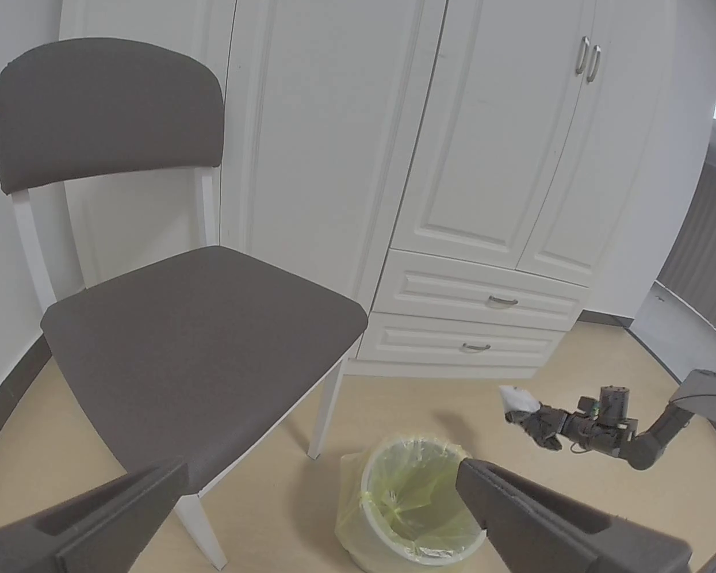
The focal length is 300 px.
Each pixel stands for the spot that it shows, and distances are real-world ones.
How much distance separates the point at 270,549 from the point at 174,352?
46.9 centimetres

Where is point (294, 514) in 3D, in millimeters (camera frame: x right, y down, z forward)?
(-123, 484, 515)

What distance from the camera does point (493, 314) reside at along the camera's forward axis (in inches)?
35.37

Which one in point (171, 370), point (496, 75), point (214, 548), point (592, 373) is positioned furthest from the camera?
point (592, 373)

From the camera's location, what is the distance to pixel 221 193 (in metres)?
0.593

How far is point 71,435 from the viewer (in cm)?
47.6

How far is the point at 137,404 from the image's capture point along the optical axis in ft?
0.728

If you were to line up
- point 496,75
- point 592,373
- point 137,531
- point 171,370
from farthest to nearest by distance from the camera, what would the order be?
point 592,373 → point 496,75 → point 171,370 → point 137,531

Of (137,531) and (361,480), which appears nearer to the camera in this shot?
(137,531)

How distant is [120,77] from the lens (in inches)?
11.78

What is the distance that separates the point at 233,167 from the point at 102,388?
495mm

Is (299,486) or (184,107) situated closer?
(184,107)

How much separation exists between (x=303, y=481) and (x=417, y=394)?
479 mm

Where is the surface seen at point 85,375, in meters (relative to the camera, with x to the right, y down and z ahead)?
(-0.290, 0.091, 0.230)

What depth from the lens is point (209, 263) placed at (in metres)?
0.494

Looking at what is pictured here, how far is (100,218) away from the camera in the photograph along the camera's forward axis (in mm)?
541

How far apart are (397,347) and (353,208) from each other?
0.454 metres

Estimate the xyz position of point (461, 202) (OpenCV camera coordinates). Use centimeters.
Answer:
(25.2, -20.4, 70.8)

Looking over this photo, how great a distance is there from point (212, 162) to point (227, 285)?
0.842 ft

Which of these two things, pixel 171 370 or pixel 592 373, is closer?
pixel 171 370

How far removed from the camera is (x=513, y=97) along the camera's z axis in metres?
0.595

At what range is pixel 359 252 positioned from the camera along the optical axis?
725 mm

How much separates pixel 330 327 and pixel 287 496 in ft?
1.446
